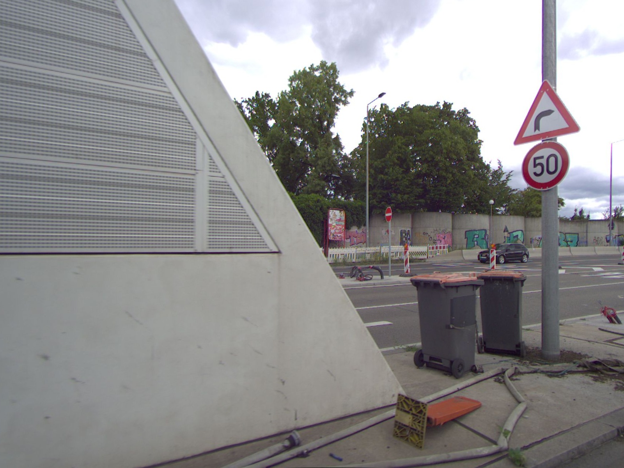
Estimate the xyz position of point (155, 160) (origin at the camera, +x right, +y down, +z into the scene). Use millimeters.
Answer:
(-990, -452, 2511)

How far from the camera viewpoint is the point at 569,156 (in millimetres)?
4389

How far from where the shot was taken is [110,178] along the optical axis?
2.40 metres

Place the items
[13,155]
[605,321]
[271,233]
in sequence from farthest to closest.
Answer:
[605,321], [271,233], [13,155]

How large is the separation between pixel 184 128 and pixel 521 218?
152 ft

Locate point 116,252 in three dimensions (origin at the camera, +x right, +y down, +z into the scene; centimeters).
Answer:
(-120, 11, 244)

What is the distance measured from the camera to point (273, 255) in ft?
9.37

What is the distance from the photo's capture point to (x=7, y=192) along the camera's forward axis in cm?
219

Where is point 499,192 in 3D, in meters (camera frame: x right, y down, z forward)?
(21.70, -4.61, 43.16)

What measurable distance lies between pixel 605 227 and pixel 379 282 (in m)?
44.6

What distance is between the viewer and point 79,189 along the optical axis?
92.0 inches

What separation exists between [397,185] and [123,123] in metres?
33.3

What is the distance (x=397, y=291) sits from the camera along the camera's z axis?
11.3m

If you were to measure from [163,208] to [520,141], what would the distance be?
4.52 m

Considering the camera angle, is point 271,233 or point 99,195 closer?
point 99,195

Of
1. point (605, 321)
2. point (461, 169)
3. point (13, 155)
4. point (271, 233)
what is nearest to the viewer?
point (13, 155)

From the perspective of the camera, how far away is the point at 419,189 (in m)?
35.5

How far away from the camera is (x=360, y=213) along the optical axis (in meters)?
35.1

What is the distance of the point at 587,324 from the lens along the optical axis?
6567 mm

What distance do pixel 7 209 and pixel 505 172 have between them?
48.0 m

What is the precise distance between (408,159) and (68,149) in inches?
1403

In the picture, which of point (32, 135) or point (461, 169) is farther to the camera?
point (461, 169)

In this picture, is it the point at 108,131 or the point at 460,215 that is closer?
the point at 108,131
